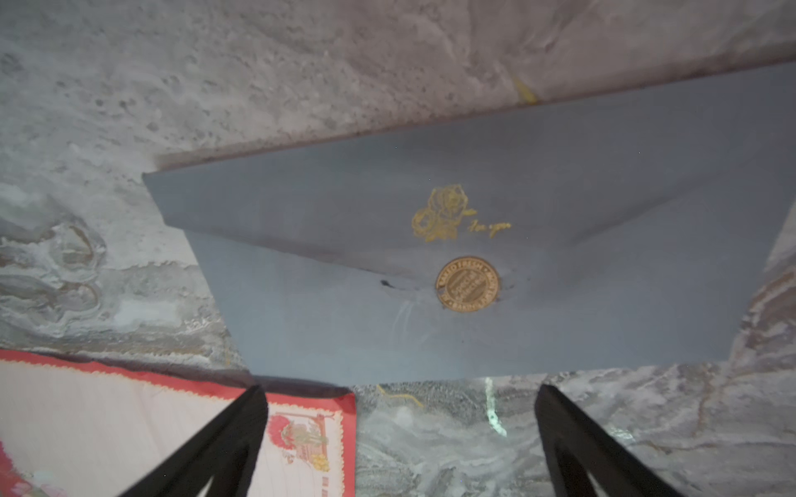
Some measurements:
The camera sees the round gold seal at a depth of 11.4 cm.
In camera coordinates, the envelope has a depth of 9.8 cm.
The 3D distance between the envelope at (612, 204) and the round gold seal at (468, 282) comes to 5.6 cm.
The breadth of the round gold seal is about 2.5 cm.
